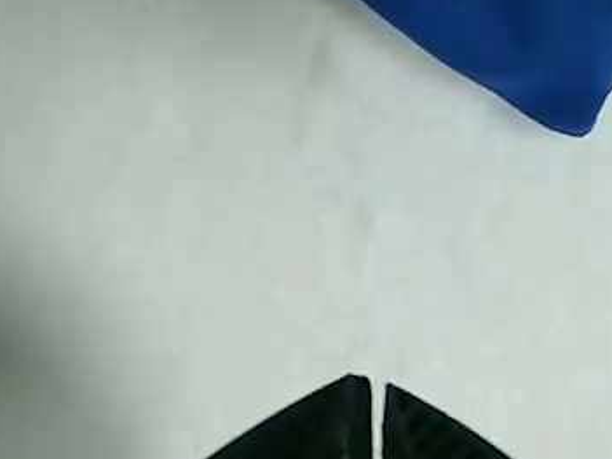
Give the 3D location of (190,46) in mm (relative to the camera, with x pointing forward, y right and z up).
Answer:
(193, -27, 43)

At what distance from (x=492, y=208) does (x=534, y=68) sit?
0.036 m

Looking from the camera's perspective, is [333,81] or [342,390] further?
[333,81]

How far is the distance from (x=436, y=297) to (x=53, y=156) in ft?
0.332

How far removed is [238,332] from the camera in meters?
0.208

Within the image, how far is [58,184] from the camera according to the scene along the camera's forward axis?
0.659 ft

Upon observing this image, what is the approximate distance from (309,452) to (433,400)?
105 millimetres

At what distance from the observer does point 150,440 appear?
0.706 feet

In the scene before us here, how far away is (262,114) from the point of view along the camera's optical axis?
0.644 ft

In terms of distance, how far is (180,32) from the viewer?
0.632 ft

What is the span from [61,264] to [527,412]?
12.9cm

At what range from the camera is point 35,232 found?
0.203 m

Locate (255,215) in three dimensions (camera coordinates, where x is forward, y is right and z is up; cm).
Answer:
(20.2, -1.3, 0.3)

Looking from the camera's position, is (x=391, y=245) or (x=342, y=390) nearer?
(x=342, y=390)

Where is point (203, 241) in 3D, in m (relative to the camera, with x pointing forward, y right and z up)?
(0.203, -0.026, -0.003)

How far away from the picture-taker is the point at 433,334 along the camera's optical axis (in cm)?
20.8

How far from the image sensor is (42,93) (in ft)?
0.644

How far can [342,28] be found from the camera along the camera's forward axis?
192 millimetres

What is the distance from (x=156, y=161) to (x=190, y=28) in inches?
1.28

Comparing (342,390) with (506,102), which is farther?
(506,102)

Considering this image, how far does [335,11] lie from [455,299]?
78 mm
